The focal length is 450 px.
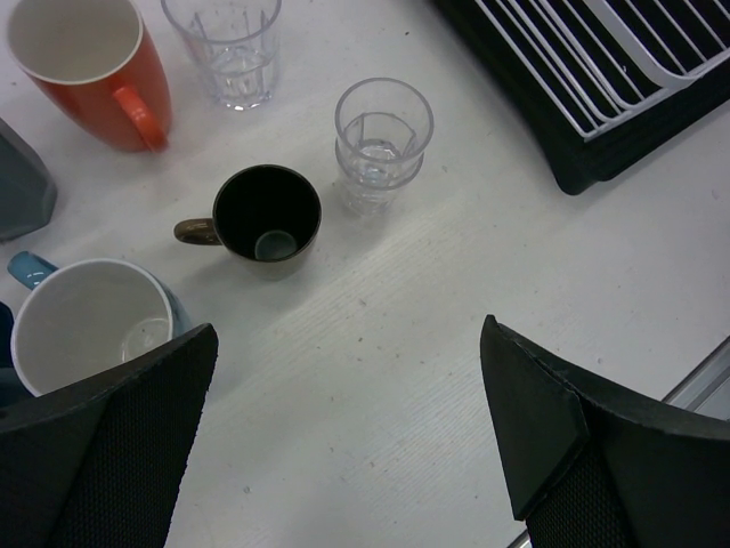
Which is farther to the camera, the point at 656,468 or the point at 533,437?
the point at 533,437

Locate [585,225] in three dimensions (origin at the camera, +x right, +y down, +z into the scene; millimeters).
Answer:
(194, -47, 403)

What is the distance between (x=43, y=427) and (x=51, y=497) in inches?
0.50

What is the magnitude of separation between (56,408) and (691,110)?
502 millimetres

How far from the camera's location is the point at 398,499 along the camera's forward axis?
1.070 feet

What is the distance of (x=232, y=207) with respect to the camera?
0.968ft

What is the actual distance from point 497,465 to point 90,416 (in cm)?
32.1

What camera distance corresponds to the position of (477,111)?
0.419 metres

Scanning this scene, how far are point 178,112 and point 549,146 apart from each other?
0.326m

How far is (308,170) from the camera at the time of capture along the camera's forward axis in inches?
15.07

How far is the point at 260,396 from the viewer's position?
13.08 inches

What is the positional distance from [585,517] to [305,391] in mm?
271

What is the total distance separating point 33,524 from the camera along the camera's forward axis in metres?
0.070

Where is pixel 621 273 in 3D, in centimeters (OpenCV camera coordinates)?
(22.3, -0.4, 39.5)

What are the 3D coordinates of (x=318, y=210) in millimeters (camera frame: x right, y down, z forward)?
(-34, -42, 282)

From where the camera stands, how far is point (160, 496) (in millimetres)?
108

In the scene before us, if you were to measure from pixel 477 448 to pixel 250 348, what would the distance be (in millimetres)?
191

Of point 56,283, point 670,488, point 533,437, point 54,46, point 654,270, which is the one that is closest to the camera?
point 670,488

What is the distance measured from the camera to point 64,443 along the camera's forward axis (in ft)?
0.247

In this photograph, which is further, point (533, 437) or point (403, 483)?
point (403, 483)

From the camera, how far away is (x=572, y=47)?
39.0 cm

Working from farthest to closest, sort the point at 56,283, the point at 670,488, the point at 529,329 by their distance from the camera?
1. the point at 529,329
2. the point at 56,283
3. the point at 670,488

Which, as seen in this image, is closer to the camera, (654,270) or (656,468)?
(656,468)
